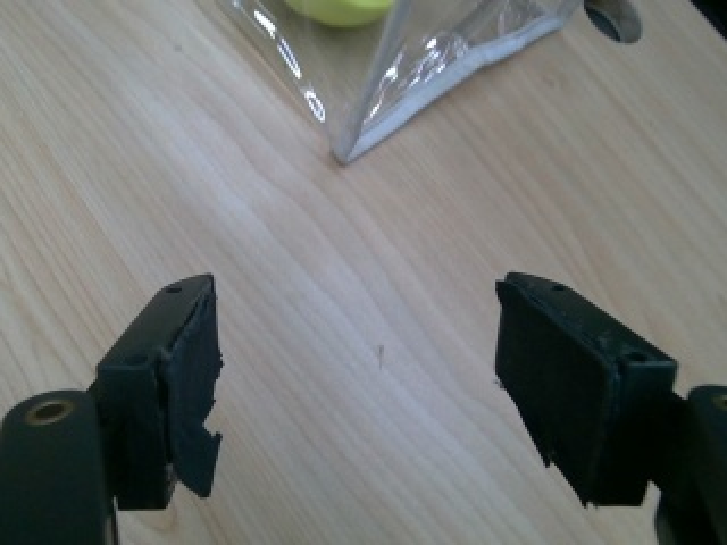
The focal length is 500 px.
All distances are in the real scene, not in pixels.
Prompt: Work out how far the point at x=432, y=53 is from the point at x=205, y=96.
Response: 126 mm

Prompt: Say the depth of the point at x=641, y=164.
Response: 312 mm

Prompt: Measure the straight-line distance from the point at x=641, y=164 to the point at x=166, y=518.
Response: 315 mm

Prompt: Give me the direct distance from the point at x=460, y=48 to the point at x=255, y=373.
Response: 204 mm

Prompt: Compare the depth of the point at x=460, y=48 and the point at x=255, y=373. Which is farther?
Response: the point at x=460, y=48

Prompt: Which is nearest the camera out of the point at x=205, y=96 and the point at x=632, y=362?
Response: the point at x=632, y=362

